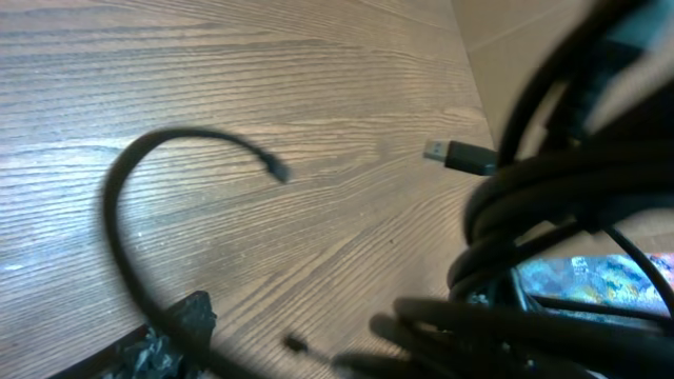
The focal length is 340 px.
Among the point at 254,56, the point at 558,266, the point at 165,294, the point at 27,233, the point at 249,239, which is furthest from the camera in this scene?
the point at 558,266

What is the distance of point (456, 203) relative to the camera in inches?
27.70

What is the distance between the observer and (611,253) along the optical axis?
818 millimetres

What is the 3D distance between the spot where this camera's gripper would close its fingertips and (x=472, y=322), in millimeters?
36

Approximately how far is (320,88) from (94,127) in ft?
0.93

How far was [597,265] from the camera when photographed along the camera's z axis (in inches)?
33.27

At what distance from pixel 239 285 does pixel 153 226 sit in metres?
0.10

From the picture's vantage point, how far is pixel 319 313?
0.40 m

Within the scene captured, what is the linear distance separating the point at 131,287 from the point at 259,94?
0.798 ft

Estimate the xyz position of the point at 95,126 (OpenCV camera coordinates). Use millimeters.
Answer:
(-199, -52, 278)

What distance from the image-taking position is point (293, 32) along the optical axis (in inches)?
18.32

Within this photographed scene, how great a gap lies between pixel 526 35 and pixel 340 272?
2.571 ft

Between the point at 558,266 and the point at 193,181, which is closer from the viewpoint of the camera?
the point at 193,181

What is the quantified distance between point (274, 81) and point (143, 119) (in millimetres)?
167

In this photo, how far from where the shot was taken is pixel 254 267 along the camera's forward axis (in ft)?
1.16

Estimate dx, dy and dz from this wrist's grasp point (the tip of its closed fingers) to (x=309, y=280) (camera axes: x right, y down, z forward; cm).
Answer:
(-3.3, 7.2, 30.5)

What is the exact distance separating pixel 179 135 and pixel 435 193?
0.47 meters

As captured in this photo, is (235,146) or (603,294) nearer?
(235,146)

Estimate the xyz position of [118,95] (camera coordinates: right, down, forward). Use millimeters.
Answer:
(-191, -82, 294)

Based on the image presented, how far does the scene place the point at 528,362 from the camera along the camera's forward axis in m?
0.06

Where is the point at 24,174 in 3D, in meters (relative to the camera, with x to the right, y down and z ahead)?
(-0.223, -0.011, 0.241)

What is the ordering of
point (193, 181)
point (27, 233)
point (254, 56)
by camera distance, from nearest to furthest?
point (27, 233) < point (193, 181) < point (254, 56)

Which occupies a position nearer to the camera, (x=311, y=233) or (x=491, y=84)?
(x=311, y=233)

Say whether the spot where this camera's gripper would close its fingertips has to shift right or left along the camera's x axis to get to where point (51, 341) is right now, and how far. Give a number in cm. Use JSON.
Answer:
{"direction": "left", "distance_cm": 19.7}

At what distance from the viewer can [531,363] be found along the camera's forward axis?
6.2cm

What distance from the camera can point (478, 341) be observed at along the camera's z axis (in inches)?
3.27

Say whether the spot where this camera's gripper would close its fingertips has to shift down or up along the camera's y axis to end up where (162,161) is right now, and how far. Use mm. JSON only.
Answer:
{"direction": "up", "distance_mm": 60}
